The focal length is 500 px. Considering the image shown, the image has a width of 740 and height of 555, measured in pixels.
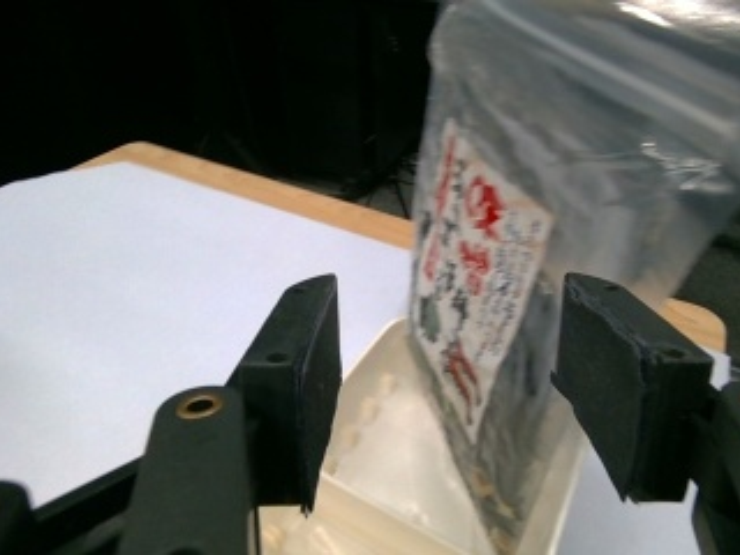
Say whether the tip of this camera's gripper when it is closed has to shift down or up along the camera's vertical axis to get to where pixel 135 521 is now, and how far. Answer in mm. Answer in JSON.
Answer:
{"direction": "down", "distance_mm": 17}

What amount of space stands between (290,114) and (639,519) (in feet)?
5.389

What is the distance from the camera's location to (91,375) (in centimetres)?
39.5

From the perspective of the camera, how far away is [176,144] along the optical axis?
159.6cm

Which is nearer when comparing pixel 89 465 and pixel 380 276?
pixel 89 465

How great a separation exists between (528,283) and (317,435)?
122 millimetres

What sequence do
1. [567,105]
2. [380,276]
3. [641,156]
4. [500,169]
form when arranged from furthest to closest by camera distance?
[380,276] > [500,169] > [567,105] > [641,156]

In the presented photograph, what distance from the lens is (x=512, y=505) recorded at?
0.215 metres

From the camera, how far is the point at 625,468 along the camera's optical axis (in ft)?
0.242

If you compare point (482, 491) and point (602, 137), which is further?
point (482, 491)

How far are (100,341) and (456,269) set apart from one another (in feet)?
1.068

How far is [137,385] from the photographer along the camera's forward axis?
38.7cm

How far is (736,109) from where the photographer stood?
0.108 meters

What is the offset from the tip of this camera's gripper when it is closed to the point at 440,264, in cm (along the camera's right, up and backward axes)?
(1.9, 1.3, -14.4)

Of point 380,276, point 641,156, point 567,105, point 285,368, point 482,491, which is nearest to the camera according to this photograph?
point 285,368

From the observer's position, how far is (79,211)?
58.2 cm

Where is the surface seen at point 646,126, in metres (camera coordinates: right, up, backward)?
(0.072, 0.039, -0.125)

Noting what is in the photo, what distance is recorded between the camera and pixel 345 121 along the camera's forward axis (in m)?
1.685

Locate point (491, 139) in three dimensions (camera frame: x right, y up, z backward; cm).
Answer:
(4.7, 5.3, -19.2)

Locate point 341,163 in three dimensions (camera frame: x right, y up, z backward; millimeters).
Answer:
(-98, 404, -1787)

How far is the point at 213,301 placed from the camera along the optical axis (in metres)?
0.457

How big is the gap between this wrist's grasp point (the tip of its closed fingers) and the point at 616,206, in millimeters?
65

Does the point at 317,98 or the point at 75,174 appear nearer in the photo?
the point at 75,174

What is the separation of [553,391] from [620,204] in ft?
0.238

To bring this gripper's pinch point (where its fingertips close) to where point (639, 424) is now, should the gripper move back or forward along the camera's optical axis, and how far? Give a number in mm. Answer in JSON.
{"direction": "back", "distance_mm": 41}

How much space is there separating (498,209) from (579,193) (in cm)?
4.6

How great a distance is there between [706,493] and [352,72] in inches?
65.06
